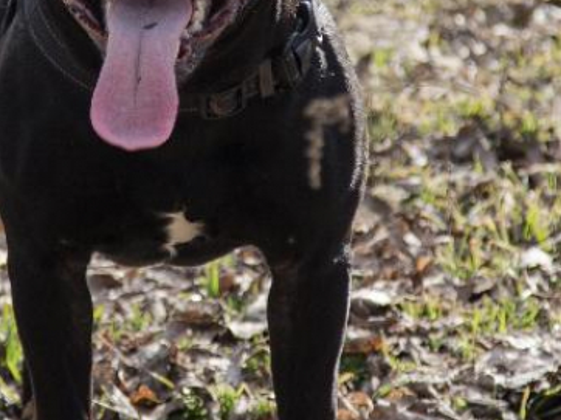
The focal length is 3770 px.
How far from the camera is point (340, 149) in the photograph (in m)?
8.41

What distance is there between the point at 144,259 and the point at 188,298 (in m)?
3.07

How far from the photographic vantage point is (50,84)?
8.36 meters

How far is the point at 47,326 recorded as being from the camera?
8592mm

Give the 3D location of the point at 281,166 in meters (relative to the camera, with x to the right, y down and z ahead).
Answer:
(0.00, -0.09, 8.25)

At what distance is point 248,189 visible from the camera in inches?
326

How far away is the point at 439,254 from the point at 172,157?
3844 millimetres

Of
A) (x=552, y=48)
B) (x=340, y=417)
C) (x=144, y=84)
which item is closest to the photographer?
(x=144, y=84)

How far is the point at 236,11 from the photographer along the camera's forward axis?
801 cm

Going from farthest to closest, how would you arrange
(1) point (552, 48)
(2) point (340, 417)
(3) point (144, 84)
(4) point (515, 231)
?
(1) point (552, 48)
(4) point (515, 231)
(2) point (340, 417)
(3) point (144, 84)

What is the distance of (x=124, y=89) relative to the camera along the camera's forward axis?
7.77m

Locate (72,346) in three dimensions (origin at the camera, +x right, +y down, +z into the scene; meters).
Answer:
(-0.48, 0.31, 8.65)

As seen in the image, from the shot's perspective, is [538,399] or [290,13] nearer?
[290,13]

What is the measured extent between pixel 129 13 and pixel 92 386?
5.93 feet

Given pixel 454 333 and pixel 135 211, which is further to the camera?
pixel 454 333

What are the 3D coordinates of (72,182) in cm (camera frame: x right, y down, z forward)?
(-46, -6, 826)

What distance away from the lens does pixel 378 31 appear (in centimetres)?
1557

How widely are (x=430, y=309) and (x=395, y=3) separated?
4991 millimetres

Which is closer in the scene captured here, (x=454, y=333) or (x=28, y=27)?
(x=28, y=27)

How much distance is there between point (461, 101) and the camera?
14.1m

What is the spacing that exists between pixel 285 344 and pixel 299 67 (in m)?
0.78

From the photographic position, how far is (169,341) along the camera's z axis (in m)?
11.2

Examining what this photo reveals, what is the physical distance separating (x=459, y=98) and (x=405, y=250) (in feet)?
7.17
